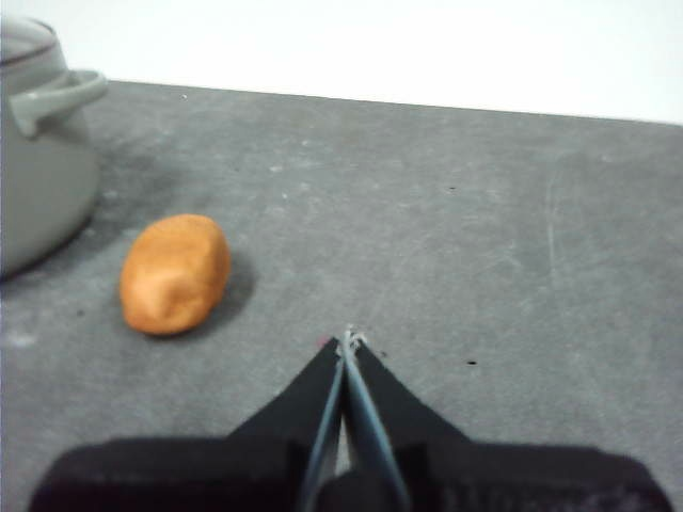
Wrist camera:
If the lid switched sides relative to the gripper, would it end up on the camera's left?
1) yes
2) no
2)
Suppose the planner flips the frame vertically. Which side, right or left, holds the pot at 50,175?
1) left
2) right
1)
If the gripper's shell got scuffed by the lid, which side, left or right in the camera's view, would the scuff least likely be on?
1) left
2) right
2)
